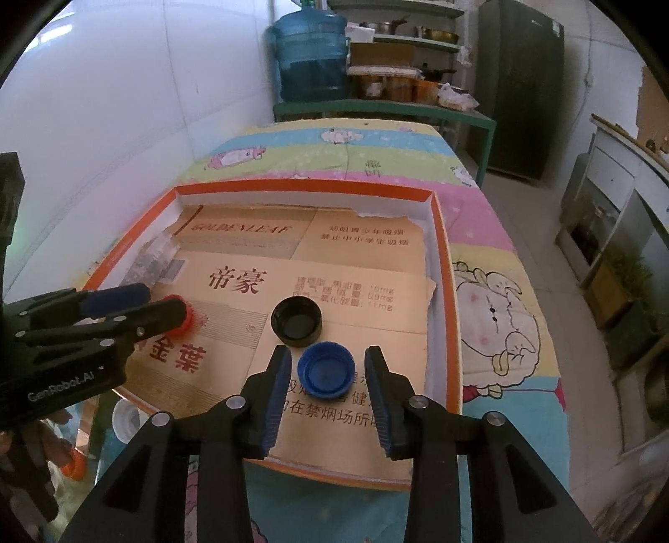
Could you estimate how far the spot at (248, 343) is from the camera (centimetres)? approx. 15.5 cm
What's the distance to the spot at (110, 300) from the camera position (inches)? approx. 5.2 in
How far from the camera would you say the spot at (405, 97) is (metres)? approx. 0.730 m
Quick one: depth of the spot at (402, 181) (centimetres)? approx. 29.7 cm
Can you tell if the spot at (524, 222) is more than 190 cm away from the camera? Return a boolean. false
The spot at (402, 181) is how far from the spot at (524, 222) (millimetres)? approx. 1331 mm
